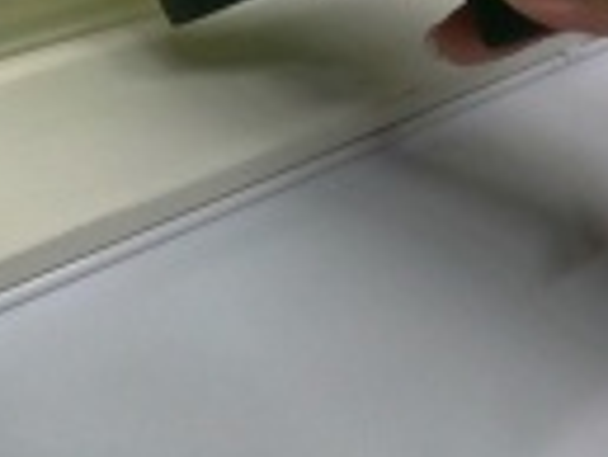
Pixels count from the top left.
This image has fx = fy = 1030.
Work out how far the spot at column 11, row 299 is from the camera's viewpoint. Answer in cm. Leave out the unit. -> 20.0
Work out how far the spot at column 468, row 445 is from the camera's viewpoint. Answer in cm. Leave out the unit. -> 20.9
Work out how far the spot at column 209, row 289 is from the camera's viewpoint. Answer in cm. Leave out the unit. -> 22.1
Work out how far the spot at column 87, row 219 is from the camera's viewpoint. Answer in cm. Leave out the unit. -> 20.7
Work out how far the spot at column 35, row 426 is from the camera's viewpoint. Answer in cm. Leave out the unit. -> 18.3
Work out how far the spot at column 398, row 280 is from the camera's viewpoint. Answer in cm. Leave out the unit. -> 24.0
